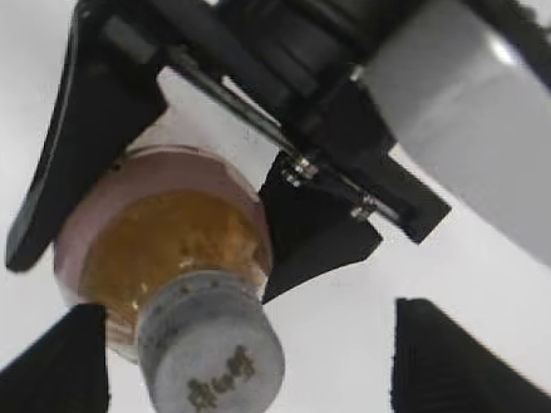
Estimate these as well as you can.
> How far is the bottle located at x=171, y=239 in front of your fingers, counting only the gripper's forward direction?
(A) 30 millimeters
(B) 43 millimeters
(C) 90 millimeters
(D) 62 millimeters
B
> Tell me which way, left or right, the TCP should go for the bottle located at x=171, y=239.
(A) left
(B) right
A
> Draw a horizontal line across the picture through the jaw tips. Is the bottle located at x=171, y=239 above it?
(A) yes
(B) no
A
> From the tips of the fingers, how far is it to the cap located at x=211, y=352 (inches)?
0.5 inches
